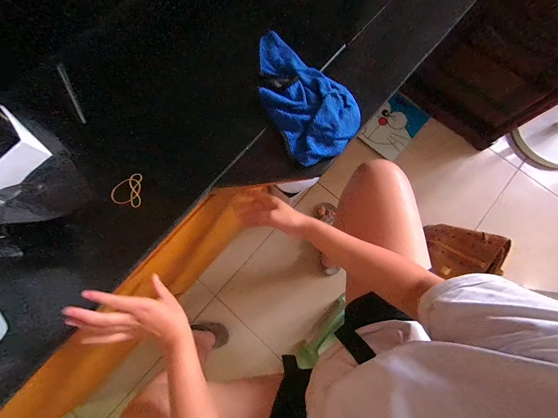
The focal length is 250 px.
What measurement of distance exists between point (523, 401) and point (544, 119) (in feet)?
4.979

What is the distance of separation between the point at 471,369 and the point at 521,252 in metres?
1.313

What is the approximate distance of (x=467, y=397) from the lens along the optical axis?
8.09 inches

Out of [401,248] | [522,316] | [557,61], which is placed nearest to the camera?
[522,316]

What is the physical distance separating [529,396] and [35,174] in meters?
0.681

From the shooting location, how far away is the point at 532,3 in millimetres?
736

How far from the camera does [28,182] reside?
0.416 m

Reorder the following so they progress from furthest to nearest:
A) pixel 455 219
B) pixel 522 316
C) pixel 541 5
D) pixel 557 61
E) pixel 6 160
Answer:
1. pixel 455 219
2. pixel 557 61
3. pixel 541 5
4. pixel 6 160
5. pixel 522 316

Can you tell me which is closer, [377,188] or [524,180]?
[377,188]

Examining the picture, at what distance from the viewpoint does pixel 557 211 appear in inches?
39.79

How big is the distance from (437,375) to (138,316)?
0.400 m

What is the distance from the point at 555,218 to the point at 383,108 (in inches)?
33.53

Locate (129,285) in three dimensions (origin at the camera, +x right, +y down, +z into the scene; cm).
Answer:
(-27.6, 14.1, 45.4)

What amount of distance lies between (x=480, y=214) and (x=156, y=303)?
4.674 feet

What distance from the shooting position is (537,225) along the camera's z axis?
42.07 inches

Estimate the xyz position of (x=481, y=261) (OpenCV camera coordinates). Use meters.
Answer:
(0.643, 0.168, 0.778)

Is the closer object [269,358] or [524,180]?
[269,358]

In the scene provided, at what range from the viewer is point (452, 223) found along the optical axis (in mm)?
1306

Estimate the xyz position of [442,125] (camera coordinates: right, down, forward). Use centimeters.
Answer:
(71.4, -36.6, 107.0)

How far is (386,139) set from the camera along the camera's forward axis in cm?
101.2

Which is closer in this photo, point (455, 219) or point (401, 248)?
point (401, 248)

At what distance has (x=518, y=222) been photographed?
109.9 cm

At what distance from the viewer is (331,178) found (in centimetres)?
101.3
